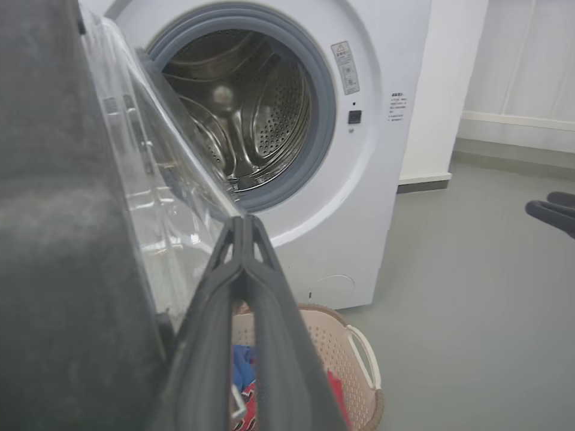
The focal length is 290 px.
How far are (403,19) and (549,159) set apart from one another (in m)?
1.662

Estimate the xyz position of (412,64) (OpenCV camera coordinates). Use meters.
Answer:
(0.198, -0.242, 0.484)

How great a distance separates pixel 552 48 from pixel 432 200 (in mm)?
1027

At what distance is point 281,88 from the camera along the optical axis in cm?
83.5

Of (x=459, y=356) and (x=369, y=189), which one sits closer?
(x=369, y=189)

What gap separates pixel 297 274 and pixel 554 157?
173.2 cm

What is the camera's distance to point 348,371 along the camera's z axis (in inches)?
21.20

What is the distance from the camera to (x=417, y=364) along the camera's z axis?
0.657 meters

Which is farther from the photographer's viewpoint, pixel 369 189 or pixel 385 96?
pixel 369 189

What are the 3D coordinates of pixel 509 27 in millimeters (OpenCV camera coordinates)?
(1106, -936, 1514)

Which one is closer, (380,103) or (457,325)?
(380,103)

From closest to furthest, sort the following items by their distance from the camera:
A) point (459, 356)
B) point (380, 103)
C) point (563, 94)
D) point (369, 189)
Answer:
point (380, 103) < point (369, 189) < point (459, 356) < point (563, 94)

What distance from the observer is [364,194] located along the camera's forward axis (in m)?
0.586

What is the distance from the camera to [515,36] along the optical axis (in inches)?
59.89

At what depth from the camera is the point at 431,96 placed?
1165 millimetres

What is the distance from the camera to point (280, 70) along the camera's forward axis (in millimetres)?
805

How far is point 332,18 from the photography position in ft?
1.435

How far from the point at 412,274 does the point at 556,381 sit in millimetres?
366

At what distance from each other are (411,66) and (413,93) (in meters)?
0.043

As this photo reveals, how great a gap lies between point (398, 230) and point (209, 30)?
36.02 inches

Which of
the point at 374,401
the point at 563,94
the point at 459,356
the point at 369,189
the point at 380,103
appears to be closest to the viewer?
the point at 374,401

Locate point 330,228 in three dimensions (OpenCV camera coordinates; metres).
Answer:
(0.083, 0.025, 0.607)

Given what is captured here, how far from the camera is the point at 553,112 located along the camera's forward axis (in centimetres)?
159.5
